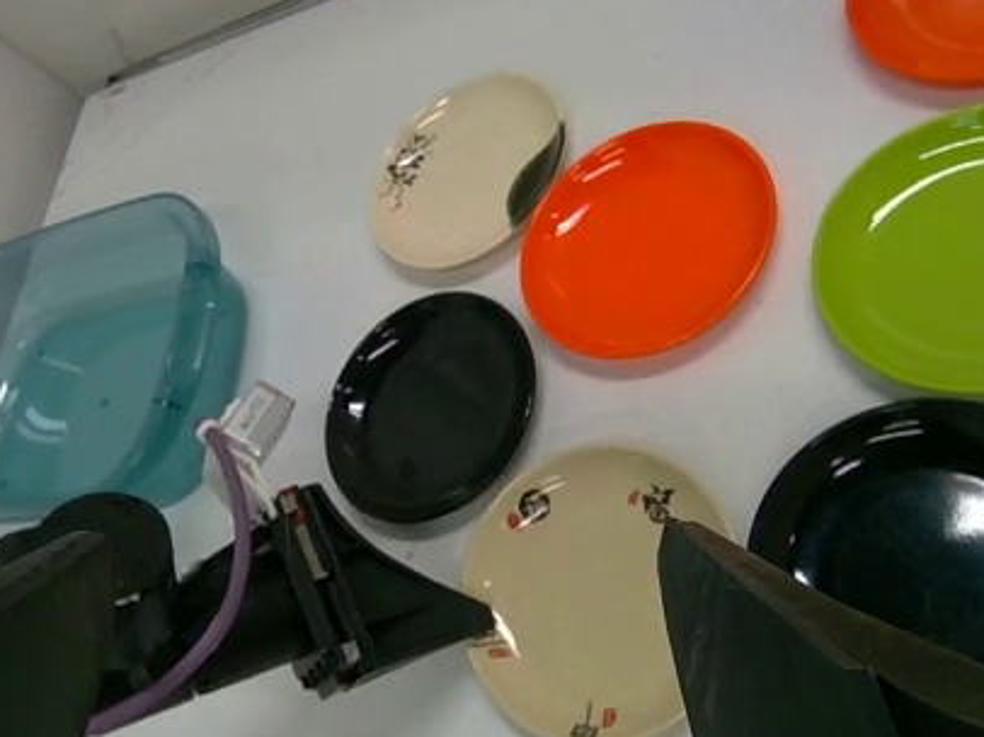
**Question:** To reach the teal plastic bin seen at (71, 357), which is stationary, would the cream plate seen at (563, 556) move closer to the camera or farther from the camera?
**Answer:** farther

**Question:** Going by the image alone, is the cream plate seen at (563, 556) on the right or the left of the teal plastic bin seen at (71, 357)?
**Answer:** right

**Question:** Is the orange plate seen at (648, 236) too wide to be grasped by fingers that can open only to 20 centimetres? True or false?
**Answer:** false

